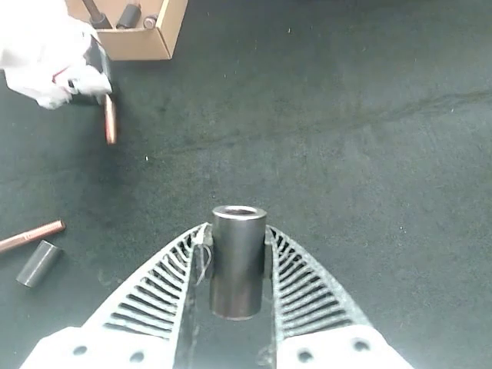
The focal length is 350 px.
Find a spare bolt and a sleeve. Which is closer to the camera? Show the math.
Spare bolt: pixel (31, 234), depth ≈ 28.1 cm
Sleeve: pixel (237, 269), depth ≈ 12.4 cm
Compare the depths: 12.4 < 28.1
Closer: sleeve
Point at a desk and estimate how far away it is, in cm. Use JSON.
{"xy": [369, 138], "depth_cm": 29.8}
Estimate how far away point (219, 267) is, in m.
0.126
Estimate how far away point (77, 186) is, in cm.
31.1
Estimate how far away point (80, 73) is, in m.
0.265
